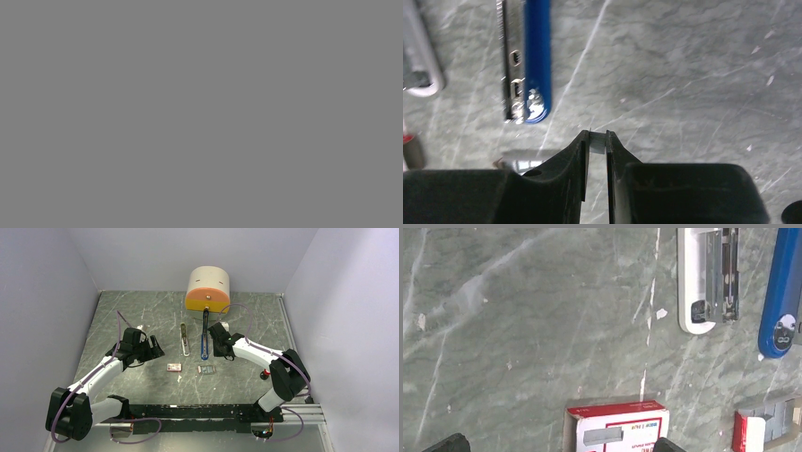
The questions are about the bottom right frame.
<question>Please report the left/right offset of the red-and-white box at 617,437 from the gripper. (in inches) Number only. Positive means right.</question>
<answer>1.2</answer>
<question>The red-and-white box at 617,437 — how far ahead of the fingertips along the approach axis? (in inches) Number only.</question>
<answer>2.0</answer>
